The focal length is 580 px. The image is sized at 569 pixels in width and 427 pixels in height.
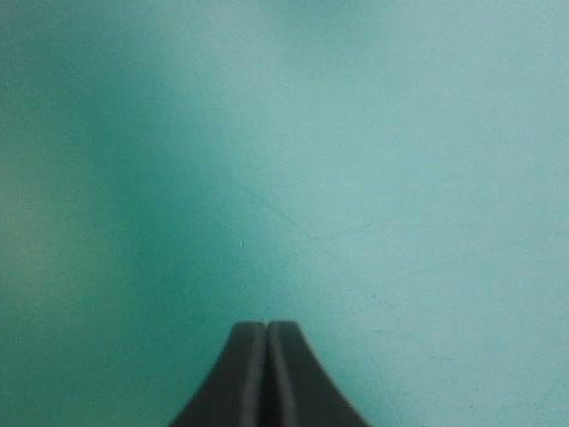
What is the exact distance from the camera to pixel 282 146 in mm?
429

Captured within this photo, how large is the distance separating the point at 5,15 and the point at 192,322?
1.019 feet

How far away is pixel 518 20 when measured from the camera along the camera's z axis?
1.430ft

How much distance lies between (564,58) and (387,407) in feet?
0.894

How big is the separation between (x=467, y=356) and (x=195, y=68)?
0.943 feet

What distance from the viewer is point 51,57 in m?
0.474

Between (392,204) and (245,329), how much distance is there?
30.9 centimetres

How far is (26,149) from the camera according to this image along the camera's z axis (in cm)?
45.3

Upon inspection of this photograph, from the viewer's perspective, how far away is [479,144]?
16.30 inches

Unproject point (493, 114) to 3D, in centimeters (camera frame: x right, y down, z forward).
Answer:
(14.7, -7.0, 41.9)

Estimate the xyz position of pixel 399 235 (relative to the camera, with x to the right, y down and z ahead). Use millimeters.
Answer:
(78, 15, 402)

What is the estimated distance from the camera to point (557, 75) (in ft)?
1.382

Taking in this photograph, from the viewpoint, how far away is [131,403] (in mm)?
391

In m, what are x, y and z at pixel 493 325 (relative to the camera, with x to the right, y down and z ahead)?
(0.134, 0.072, 0.383)

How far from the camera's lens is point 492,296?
1.272 feet

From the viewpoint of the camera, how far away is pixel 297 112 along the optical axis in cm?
43.5

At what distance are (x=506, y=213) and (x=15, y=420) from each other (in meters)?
0.360

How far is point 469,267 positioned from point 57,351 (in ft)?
0.942
